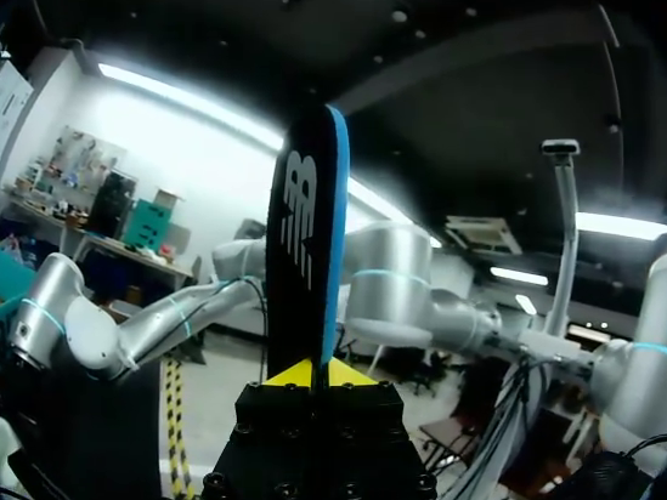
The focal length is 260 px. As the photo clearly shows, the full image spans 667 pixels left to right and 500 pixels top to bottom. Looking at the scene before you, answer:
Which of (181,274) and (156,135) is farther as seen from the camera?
(156,135)

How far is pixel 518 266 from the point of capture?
437.7 cm

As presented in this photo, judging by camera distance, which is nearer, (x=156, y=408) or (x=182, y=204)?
(x=156, y=408)

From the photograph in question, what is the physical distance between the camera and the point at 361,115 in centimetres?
303.0

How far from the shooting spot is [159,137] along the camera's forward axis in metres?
2.342

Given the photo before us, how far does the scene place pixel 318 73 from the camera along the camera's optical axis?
2.455 m

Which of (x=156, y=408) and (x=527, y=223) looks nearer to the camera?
(x=156, y=408)

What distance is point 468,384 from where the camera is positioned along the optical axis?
62.81 inches

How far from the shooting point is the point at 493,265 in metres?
4.758

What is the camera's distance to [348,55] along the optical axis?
206.7 cm

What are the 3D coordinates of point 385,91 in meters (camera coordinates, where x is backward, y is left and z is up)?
(-2.027, -0.498, 1.476)

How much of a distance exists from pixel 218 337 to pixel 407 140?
355.2 centimetres

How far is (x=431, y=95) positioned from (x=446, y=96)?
0.539 feet

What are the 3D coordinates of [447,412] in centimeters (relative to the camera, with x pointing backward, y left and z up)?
(-286.9, -166.9, -228.6)

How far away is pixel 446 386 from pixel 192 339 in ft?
14.809

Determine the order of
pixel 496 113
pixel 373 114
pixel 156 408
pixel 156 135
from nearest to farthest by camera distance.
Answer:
pixel 156 408
pixel 496 113
pixel 156 135
pixel 373 114

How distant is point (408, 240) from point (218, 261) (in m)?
0.426

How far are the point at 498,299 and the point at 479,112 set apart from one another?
5259 mm

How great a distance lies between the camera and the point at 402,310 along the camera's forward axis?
0.337m

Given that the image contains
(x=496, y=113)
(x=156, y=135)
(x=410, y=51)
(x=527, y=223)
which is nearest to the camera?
(x=410, y=51)

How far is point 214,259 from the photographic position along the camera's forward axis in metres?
0.560

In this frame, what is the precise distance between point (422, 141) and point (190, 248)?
3.212 metres

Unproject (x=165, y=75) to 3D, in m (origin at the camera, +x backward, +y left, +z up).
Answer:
(-1.946, 1.869, 2.033)
